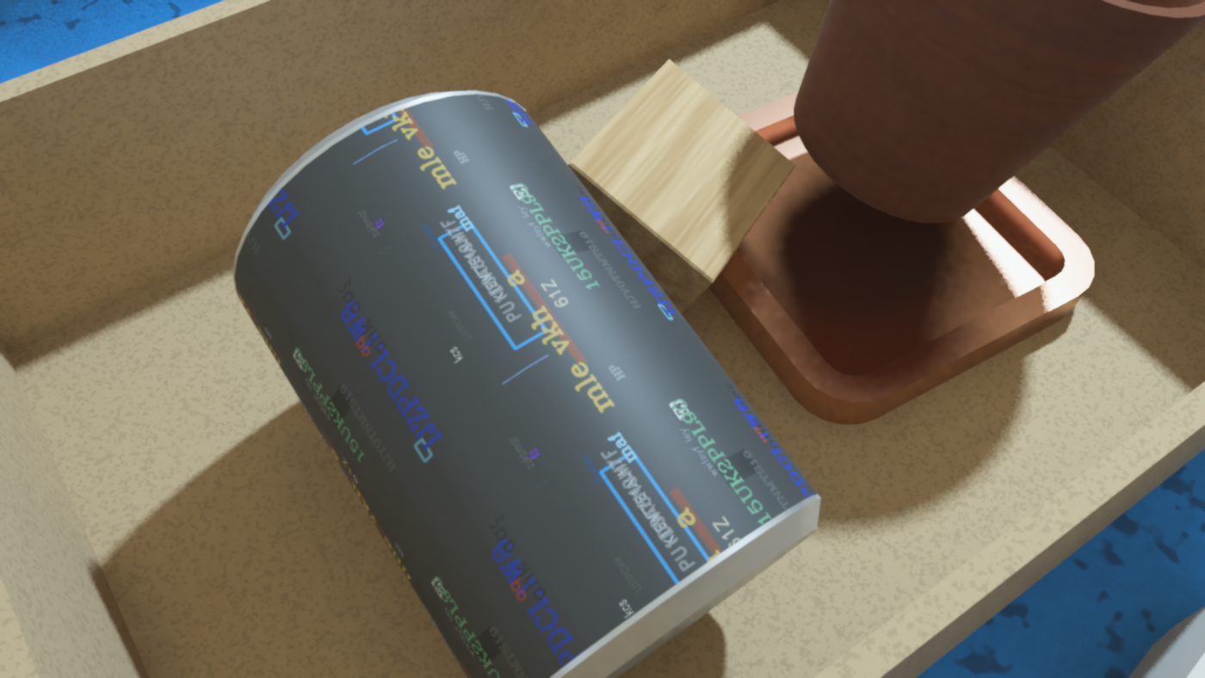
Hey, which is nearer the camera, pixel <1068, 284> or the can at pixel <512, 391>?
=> The can at pixel <512, 391>.
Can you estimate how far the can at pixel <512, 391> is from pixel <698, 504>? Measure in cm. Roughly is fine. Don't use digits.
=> Four centimetres.
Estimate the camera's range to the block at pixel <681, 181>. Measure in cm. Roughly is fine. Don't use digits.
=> Twenty-five centimetres.
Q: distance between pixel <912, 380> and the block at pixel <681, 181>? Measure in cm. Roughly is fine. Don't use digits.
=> Eight centimetres.
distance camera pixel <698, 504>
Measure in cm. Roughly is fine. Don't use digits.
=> Seventeen centimetres.
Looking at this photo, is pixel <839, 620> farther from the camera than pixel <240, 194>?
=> Nope.
